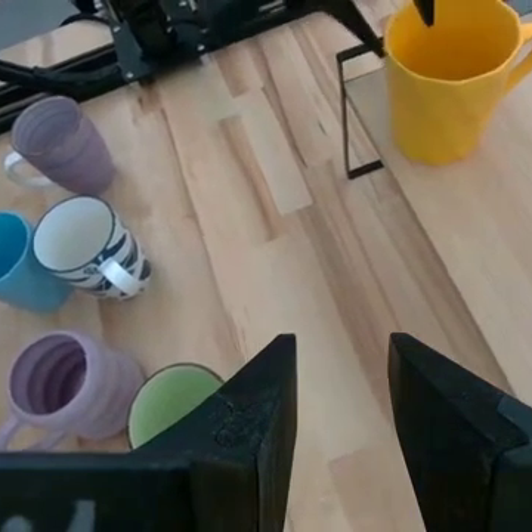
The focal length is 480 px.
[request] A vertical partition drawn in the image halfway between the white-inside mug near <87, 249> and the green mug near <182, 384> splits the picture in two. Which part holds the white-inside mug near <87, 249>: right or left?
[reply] Left
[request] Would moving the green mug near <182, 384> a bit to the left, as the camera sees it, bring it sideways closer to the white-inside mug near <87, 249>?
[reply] Yes
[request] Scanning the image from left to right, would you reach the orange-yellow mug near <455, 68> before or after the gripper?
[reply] After
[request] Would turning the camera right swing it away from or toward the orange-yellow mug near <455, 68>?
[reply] Toward
